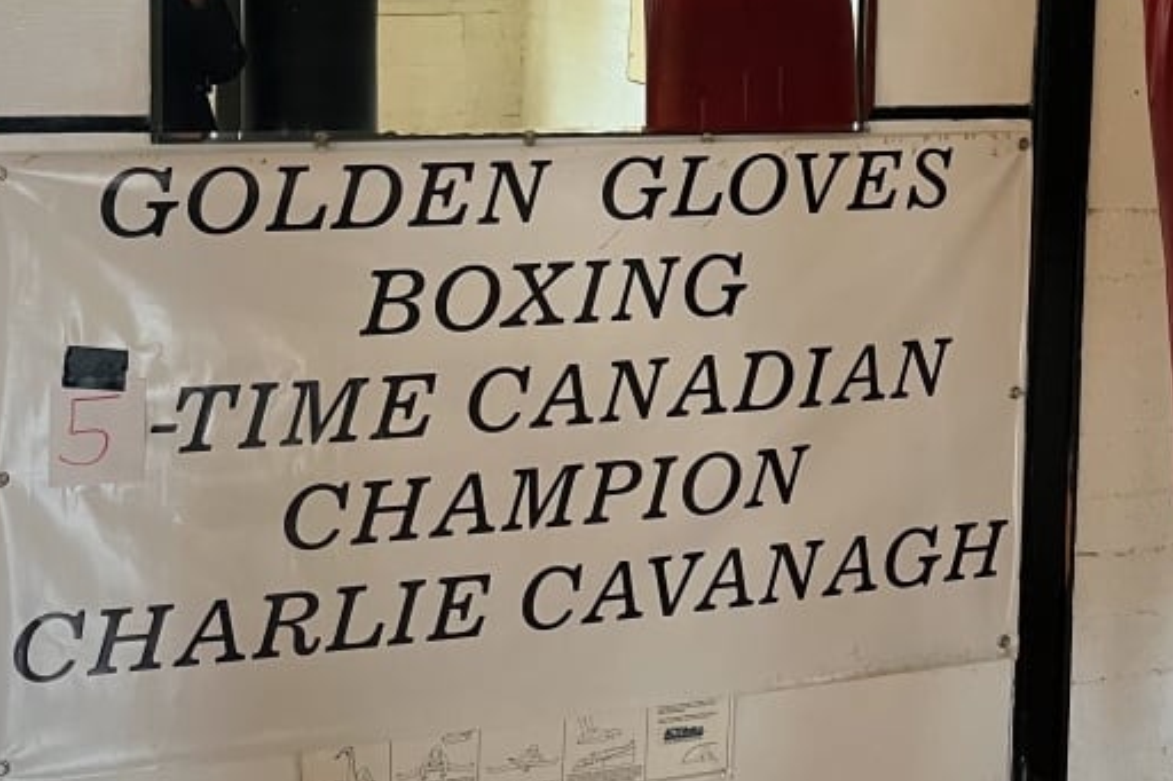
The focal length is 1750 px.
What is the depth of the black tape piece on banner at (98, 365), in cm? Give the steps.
Edges: (62, 368), (128, 368)
True size ≈ 6.6 cm
Size in the image = 128 − 62 = 66 px
Distance from the camera = focal length × true size / size in the image = 1750 × 6.6 / 66 = 175.0 cm
